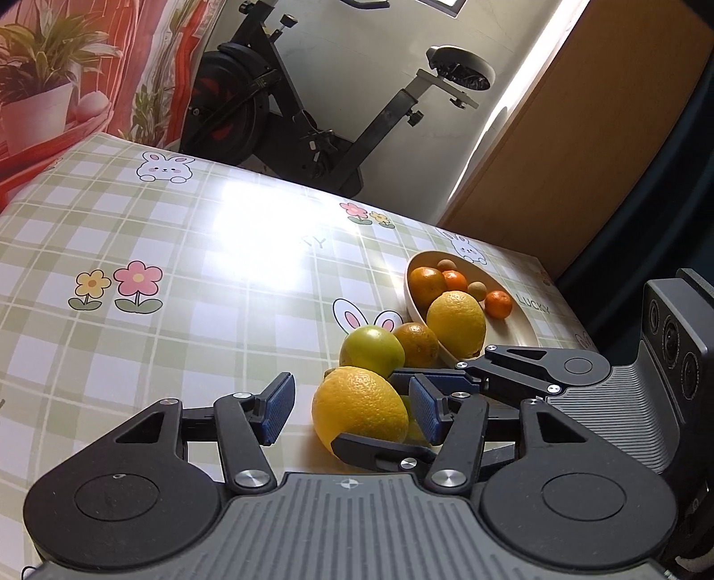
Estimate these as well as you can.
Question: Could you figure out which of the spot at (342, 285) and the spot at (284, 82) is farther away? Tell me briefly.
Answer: The spot at (284, 82) is the farther one.

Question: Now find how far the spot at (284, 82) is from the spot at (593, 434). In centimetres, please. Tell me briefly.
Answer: 109.2 cm

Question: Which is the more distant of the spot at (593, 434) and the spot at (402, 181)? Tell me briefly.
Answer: The spot at (402, 181) is farther.

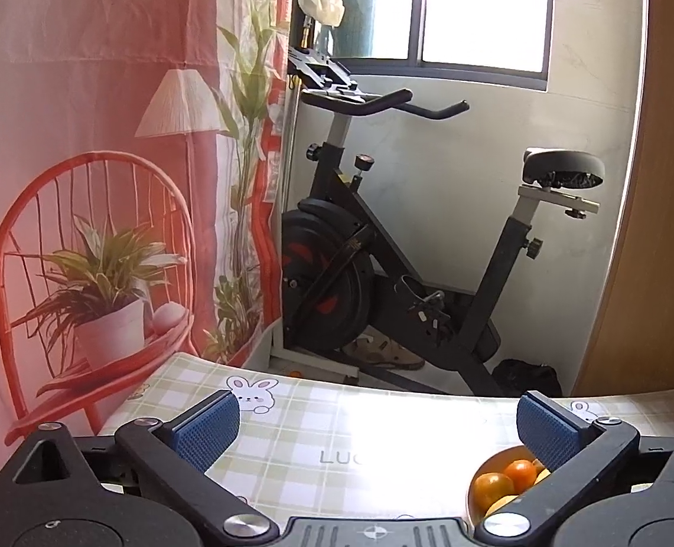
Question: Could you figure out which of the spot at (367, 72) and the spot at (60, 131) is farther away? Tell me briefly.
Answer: The spot at (367, 72) is the farther one.

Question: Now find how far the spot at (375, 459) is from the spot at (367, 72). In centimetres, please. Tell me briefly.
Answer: 134.7 cm

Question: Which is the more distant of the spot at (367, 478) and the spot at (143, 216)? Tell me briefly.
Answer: The spot at (143, 216) is farther.

